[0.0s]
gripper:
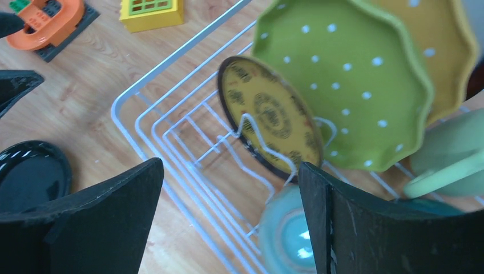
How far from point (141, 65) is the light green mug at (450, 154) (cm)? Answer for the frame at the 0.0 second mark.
I'd say 42.0 cm.
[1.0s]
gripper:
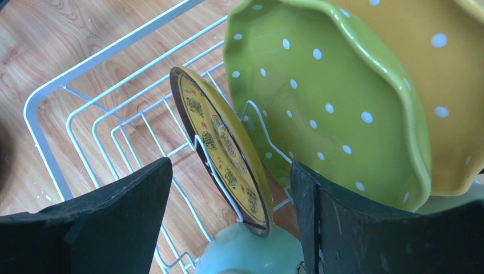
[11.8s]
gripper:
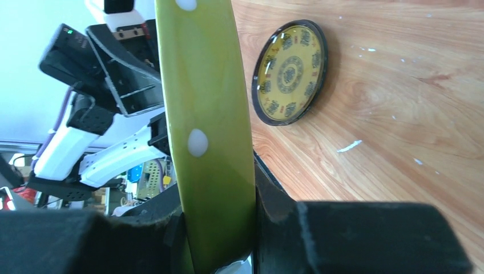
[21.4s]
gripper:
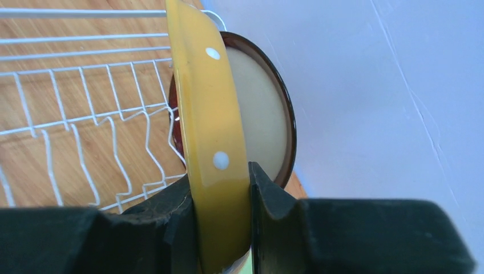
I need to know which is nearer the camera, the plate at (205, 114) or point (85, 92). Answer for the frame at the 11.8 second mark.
The plate at (205, 114) is nearer the lens.
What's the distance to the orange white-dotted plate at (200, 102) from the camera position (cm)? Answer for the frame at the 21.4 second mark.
That's 10.3 cm.
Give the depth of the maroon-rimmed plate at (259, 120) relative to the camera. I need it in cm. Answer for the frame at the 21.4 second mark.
Close to 21.8 cm.
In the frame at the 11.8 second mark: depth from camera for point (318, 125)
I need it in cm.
31.4 cm, roughly.
